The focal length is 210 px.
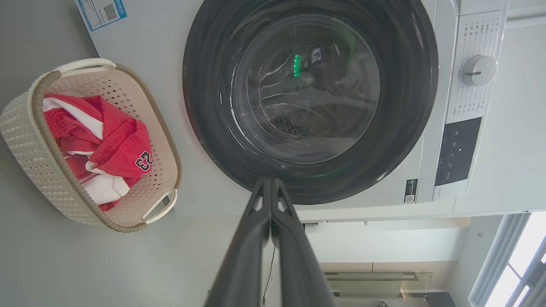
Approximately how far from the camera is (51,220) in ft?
1.216

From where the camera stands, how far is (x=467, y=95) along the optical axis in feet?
1.272

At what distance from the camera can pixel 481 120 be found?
40.6 centimetres

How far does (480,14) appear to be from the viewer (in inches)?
12.82

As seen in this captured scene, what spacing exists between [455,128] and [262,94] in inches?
16.22

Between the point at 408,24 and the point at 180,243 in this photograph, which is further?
the point at 180,243

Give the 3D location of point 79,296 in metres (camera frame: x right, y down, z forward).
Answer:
(-0.389, 0.266, 0.396)

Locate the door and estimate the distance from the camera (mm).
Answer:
(409,111), 374 mm

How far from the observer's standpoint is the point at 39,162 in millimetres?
257

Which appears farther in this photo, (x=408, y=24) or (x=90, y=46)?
(x=90, y=46)

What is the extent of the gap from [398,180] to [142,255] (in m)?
0.690

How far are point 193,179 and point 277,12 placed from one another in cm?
43.1

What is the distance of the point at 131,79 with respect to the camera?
401mm

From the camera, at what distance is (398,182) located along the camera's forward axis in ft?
1.606

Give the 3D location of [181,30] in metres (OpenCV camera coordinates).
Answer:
(-0.185, -0.267, 0.408)

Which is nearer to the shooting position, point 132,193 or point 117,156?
point 117,156

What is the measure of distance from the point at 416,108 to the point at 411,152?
4.54 inches

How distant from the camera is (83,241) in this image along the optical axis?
42.3cm
